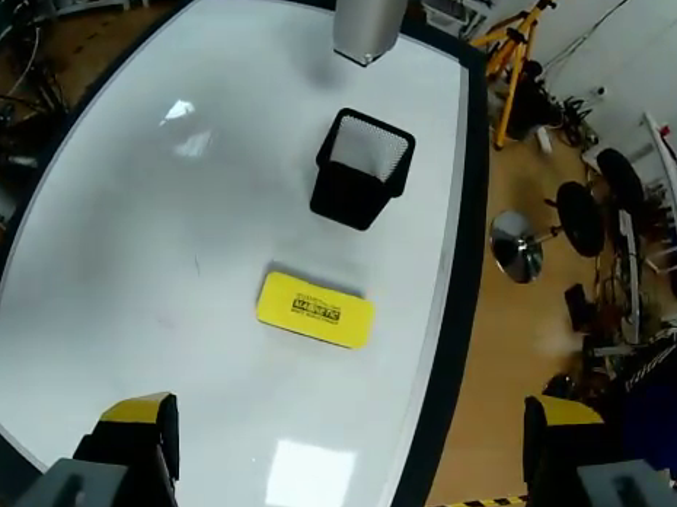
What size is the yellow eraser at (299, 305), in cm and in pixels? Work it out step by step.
Physical size ≈ 11.0 cm
Opposite edges: (260, 293), (370, 329)
Size in pixels = √((370 - 260)² + (329 - 293)²) = 116 px
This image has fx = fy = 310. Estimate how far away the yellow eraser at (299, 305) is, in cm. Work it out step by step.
Distance = focal length × physical size / size in pixels = 310 × 11.0 / 116 = 29.4 cm
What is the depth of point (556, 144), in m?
1.779
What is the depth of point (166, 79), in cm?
33.7
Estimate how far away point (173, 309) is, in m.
0.278
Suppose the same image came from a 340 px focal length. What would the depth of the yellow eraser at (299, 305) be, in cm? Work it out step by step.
Distance = focal length × physical size / size in pixels = 340 × 11.0 / 116 = 32.2 cm
